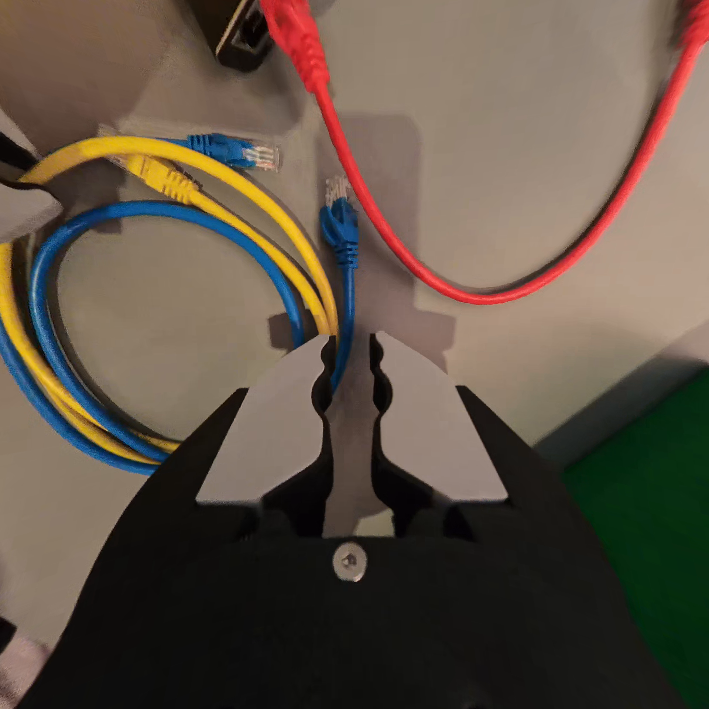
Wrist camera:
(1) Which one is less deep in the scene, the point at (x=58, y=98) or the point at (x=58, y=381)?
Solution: the point at (x=58, y=98)
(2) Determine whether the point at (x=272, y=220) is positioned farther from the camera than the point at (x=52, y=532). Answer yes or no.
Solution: no
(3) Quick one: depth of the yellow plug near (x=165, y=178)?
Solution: about 13.1 cm
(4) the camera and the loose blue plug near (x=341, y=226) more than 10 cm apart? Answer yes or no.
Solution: yes
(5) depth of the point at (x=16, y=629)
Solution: about 23.5 cm
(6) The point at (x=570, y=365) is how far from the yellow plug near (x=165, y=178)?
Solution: about 21.8 cm
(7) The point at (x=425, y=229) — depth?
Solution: about 14.5 cm
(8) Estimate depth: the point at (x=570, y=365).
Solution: about 16.0 cm
